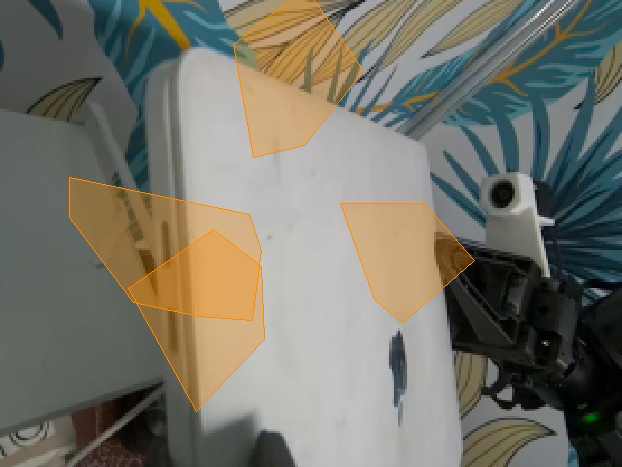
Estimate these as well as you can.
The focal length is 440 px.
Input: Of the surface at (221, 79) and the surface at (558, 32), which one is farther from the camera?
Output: I think the surface at (558, 32).
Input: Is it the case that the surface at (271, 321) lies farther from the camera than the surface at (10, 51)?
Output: No.
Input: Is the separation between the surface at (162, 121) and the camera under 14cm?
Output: Yes.
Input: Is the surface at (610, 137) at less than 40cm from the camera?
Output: No.
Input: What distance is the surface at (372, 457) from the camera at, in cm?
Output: Around 16.0cm.
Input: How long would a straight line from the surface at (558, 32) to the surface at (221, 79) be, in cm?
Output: The distance is about 86.8cm.
